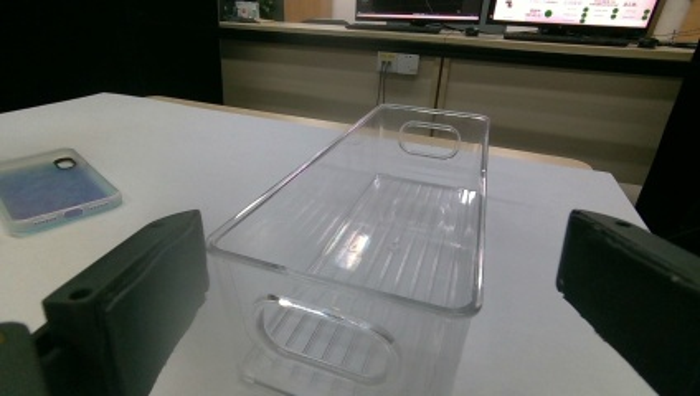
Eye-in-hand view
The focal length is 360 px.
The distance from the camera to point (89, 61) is 1150 millimeters.
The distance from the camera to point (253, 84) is 1707 millimeters.
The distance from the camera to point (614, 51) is 976 millimeters.
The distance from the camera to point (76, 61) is 1117 millimeters.
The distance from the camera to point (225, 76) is 1732 millimeters.
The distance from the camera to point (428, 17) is 1667 millimeters.
